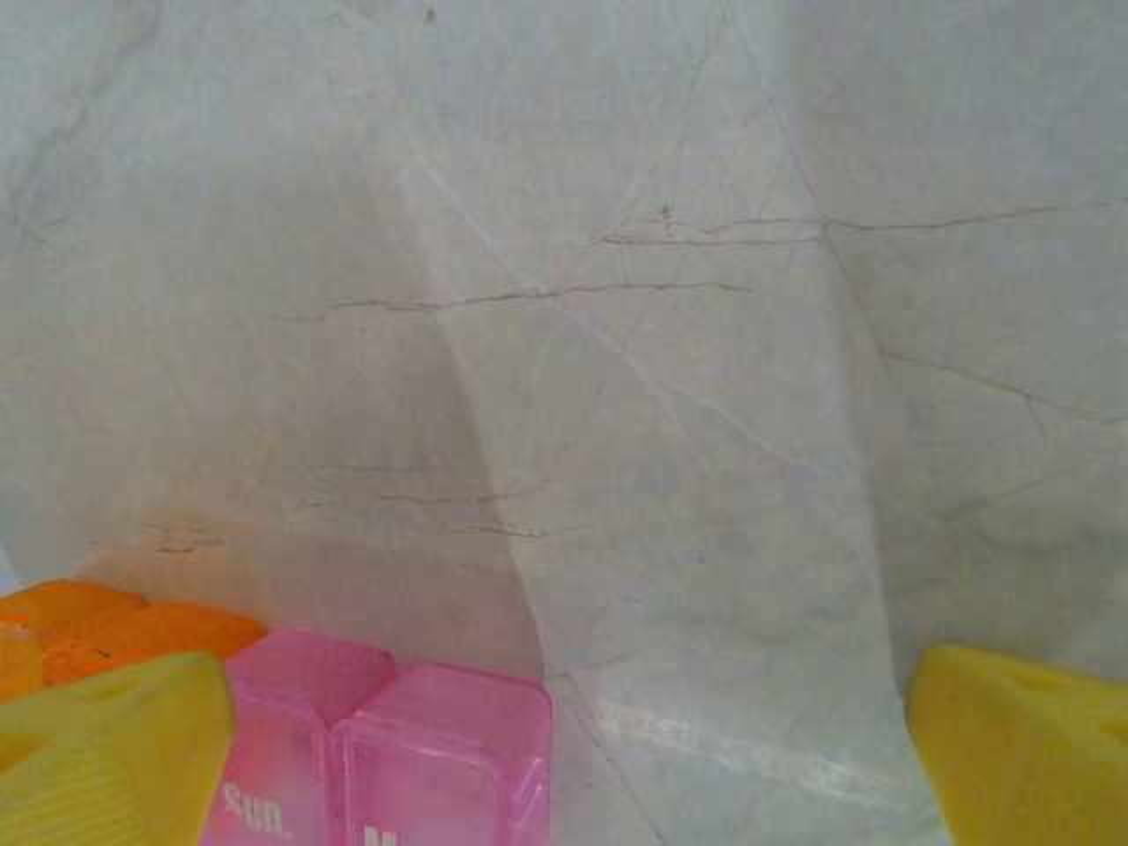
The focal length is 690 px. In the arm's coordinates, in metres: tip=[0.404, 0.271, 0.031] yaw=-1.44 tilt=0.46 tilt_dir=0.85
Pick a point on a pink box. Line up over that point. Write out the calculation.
Pink box: pixel (441, 758)
Where the gripper would land: (597, 639)
Offset right in the picture ≈ -0.014 m
Offset up in the picture ≈ -0.008 m
Picture right, in the arm's axes = (cos(yaw), sin(yaw)) = (cos(-1.44), sin(-1.44)) = (0.130, -0.991)
Picture up, in the arm's axes = (-sin(yaw), cos(yaw)) = (0.991, 0.130)
Move = offset right × picture right + offset up × picture up = -0.014 × (0.130, -0.991) + (-0.008) × (0.991, 0.130) = (-0.010, 0.013) m
Goal = tip + move = (0.404, 0.271) + (-0.010, 0.013) = (0.394, 0.284) m
Length of the move = √((-0.010)² + 0.013²) = 0.016 m
Already lined up (within 0.02 m)? 0.016 < 0.02, so yes
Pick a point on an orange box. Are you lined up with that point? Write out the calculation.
Orange box: pixel (159, 630)
Where the gripper would land: (597, 639)
Offset right in the picture ≈ -0.075 m
Offset up in the picture ≈ -0.003 m
Picture right, in the arm's axes = (cos(yaw), sin(yaw)) = (cos(-1.44), sin(-1.44)) = (0.130, -0.991)
Picture up, in the arm's axes = (-sin(yaw), cos(yaw)) = (0.991, 0.130)
Move = offset right × picture right + offset up × picture up = -0.075 × (0.130, -0.991) + (-0.003) × (0.991, 0.130) = (-0.013, 0.074) m
Goal = tip + move = (0.404, 0.271) + (-0.013, 0.074) = (0.391, 0.345) m
Length of the move = √((-0.013)² + 0.074²) = 0.075 m
Lined up (within 0.02 m)? 0.075 ≥ 0.02, so no
